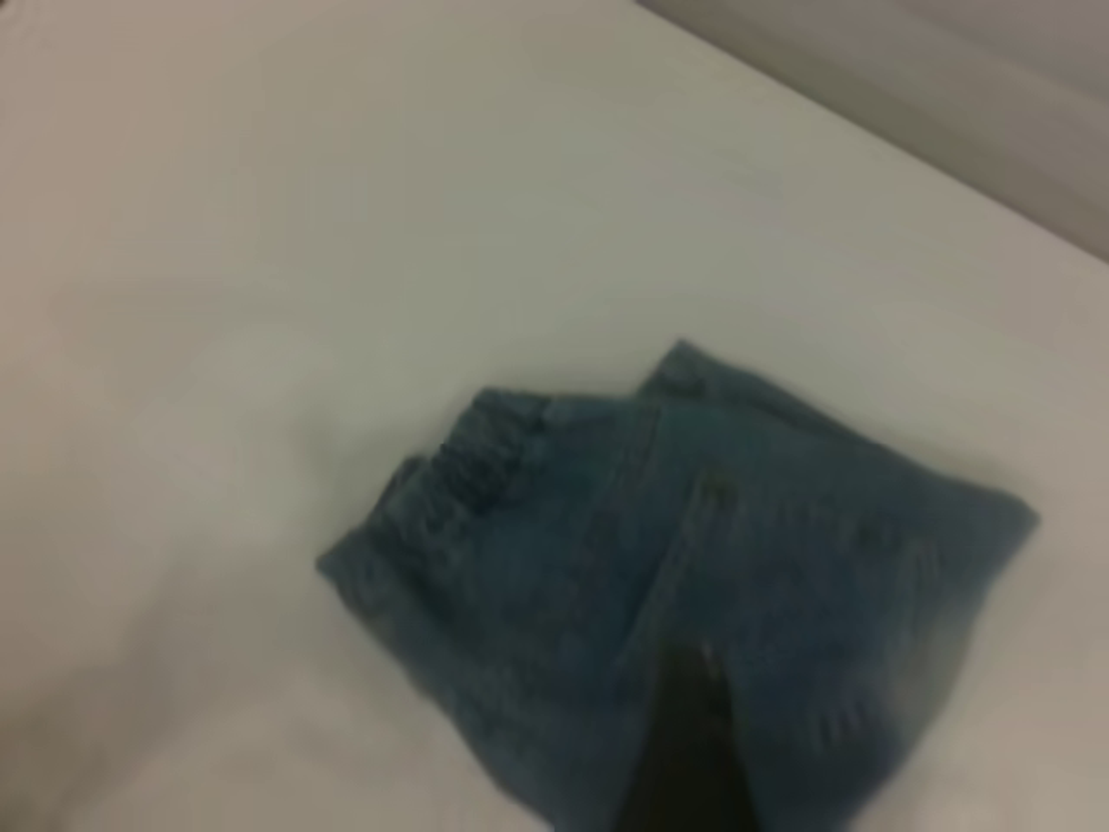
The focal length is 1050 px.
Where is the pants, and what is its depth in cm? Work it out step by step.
Position in the image: (745, 590)
Endpoints: (398, 469), (921, 733)
Span in the image = sqrt((921 - 398)^2 + (733 - 469)^2) = 586 px
True span: about 29.3 cm
Depth = focal length * true span / span in the image = 1050 * 29.3 / 586 = 52.5 cm
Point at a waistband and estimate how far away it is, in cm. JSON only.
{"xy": [470, 458], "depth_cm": 55.0}
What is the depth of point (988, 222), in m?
0.59
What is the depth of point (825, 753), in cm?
48.6
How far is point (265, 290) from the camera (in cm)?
62.9
